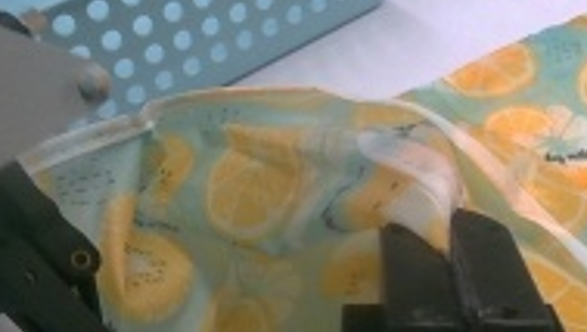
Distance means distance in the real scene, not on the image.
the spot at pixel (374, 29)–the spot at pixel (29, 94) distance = 263 mm
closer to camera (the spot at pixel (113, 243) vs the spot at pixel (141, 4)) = the spot at pixel (113, 243)
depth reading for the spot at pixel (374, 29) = 372 mm
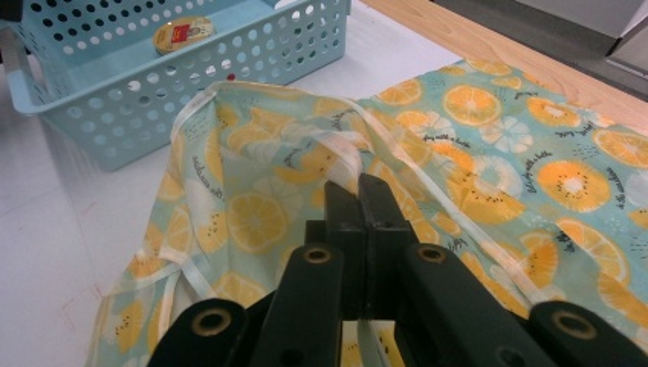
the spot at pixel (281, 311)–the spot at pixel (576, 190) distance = 278 mm
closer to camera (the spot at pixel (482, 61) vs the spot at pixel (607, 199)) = the spot at pixel (607, 199)
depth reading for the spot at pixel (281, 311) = 56 mm
